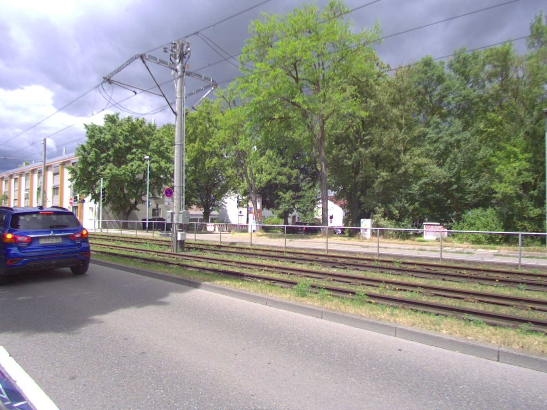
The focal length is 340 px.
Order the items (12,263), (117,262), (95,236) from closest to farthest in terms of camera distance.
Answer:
(12,263) < (95,236) < (117,262)

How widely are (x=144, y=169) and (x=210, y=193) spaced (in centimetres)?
1513

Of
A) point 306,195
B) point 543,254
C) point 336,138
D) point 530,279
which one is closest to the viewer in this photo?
point 530,279

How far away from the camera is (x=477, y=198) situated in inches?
852

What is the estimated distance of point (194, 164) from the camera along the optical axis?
51.7 meters

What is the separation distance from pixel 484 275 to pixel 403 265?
2011 mm

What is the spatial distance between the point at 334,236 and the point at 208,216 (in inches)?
1152

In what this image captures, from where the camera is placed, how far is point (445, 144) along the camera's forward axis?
72.2ft

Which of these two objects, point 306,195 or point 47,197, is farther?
point 47,197

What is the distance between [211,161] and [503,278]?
39377 mm

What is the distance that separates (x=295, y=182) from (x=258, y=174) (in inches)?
170

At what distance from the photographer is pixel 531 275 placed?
867cm

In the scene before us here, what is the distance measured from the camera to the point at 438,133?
2268 centimetres

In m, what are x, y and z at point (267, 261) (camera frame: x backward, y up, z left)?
(-11.52, -1.85, 0.21)

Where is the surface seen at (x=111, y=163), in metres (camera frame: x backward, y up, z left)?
(-34.92, 4.15, 16.89)

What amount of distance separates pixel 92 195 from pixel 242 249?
87.2 ft

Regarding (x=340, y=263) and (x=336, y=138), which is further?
(x=336, y=138)

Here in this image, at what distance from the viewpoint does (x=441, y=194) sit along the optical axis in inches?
915

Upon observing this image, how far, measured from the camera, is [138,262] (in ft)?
35.1

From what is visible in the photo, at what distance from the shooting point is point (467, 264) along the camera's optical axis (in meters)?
10.4

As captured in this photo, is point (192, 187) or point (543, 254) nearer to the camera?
point (543, 254)

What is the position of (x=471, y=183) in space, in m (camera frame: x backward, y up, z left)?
(-24.78, 1.47, -14.12)

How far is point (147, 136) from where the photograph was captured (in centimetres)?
3769
